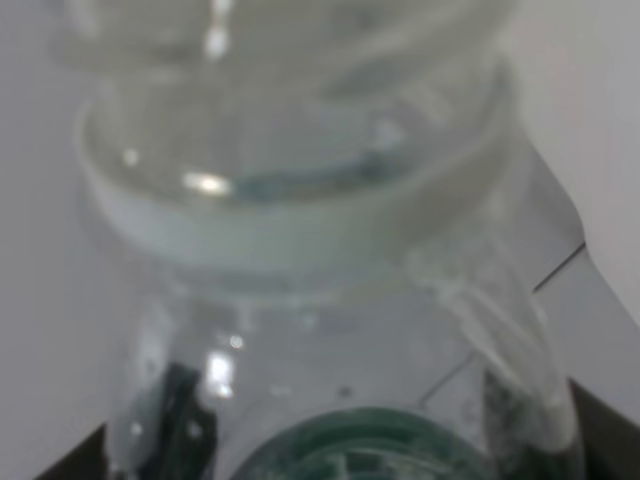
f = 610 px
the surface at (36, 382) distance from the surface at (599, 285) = 32 cm
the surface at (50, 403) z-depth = 28 cm
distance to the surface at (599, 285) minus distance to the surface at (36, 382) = 9 cm
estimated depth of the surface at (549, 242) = 35 cm
